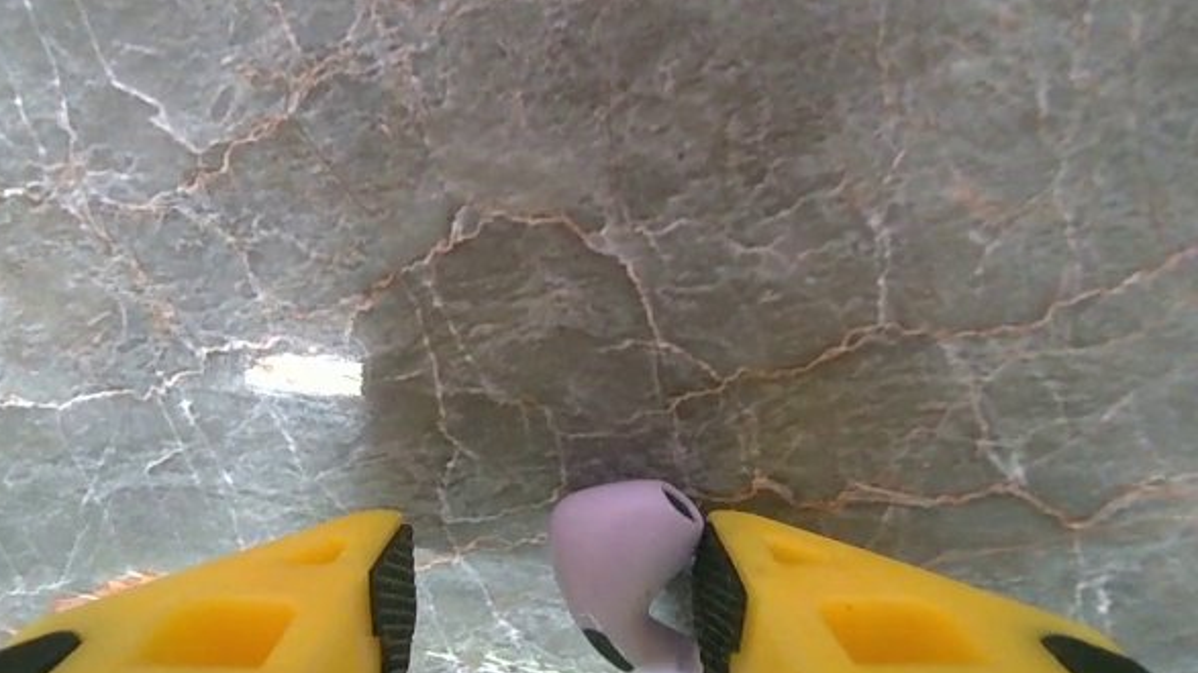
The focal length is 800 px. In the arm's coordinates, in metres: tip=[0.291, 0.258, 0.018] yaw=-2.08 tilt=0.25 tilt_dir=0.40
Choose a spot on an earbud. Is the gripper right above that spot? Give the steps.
Earbud: pixel (623, 539)
Going straight down, the gripper lands at: (556, 548)
Error right in the picture ≈ 0.009 m
Error up in the picture ≈ 0.005 m
Picture right, in the arm's axes = (cos(yaw), sin(yaw)) = (cos(-2.08), sin(-2.08)) = (-0.487, -0.873)
Picture up, in the arm's axes = (-sin(yaw), cos(yaw)) = (0.873, -0.487)
Move = error right · picture right + error up · picture up = 0.009 · (-0.487, -0.873) + 0.005 · (0.873, -0.487) = (0.000, -0.010) m
Goal = tip + move = (0.291, 0.258) + (0.000, -0.010) = (0.291, 0.248) m
Distance to move = √(0.000² + (-0.010)²) = 0.010 m
Lined up (within 0.02 m)? 0.010 < 0.02, so yes
